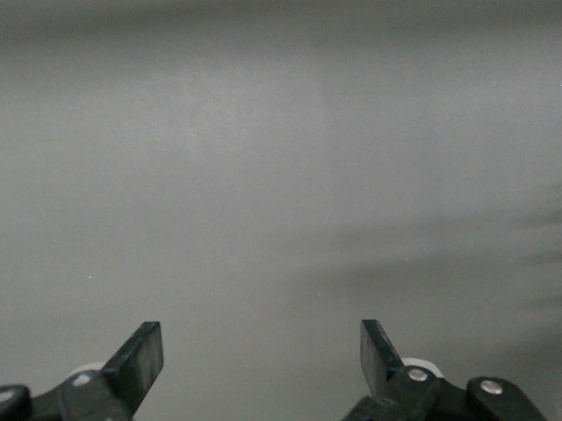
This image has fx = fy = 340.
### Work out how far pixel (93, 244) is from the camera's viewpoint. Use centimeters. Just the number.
56.4

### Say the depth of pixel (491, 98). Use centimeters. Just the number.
52.2

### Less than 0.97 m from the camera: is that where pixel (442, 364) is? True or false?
true

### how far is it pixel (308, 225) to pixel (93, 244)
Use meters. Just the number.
0.359

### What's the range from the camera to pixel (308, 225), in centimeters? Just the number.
55.5

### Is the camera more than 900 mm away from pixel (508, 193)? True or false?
false

